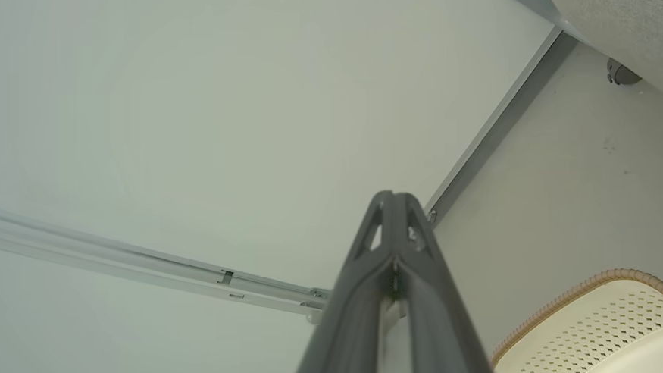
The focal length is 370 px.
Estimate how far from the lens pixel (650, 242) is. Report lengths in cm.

~47.4 centimetres

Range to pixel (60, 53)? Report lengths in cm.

~80.0 centimetres

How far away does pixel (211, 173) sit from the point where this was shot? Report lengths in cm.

~97.3 centimetres

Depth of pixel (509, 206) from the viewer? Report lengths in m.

~0.801 metres

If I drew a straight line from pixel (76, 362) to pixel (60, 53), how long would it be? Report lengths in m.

~0.694 metres

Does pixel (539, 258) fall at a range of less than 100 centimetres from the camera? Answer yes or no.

Yes

